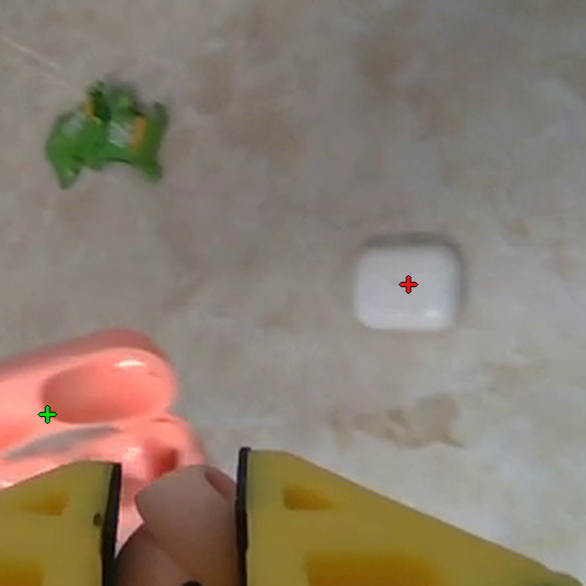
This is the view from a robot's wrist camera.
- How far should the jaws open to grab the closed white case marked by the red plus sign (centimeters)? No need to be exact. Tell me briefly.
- About 6 centimetres, judging by the image.
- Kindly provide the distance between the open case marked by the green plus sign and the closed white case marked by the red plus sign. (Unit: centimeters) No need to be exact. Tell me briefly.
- Around 30 centimetres.
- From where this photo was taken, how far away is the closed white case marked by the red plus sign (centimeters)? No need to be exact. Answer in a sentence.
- That's 44 centimetres.
